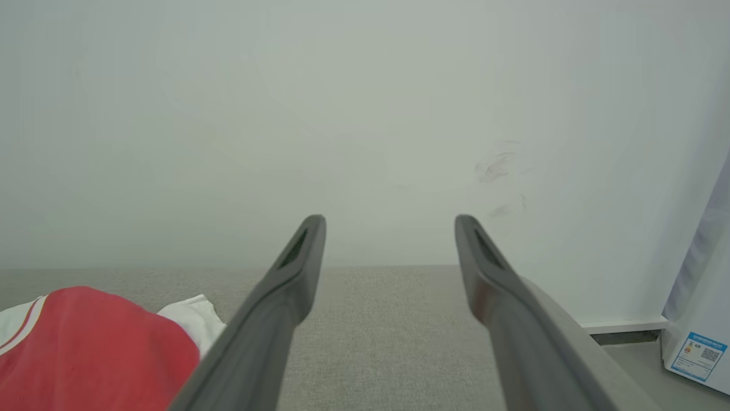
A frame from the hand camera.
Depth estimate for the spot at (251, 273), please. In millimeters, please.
455 mm
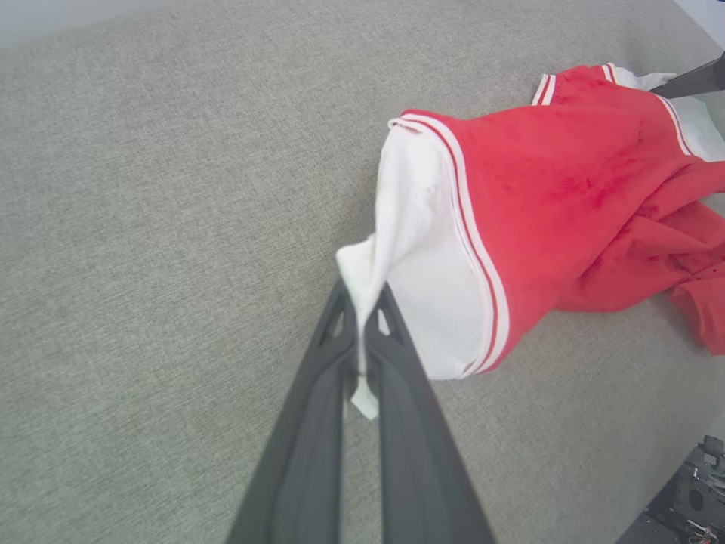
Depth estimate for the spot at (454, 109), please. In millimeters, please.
282 mm
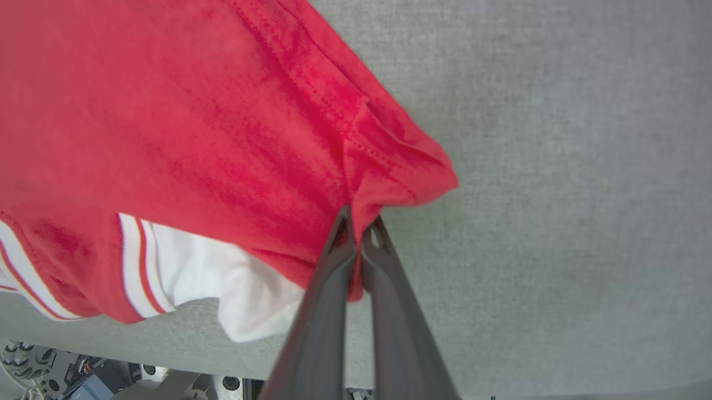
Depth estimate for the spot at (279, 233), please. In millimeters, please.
120 mm
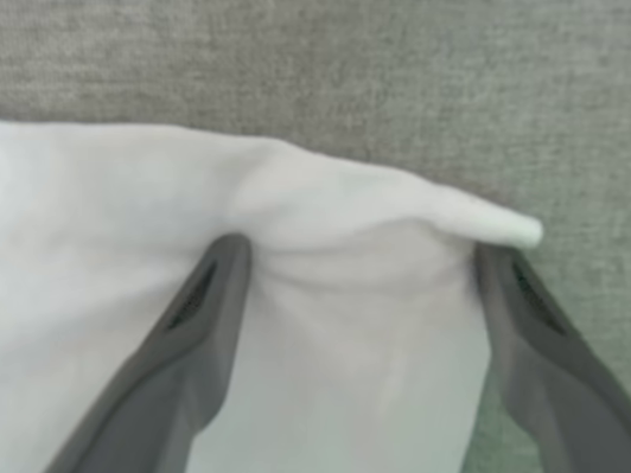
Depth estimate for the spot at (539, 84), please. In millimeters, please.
102 mm
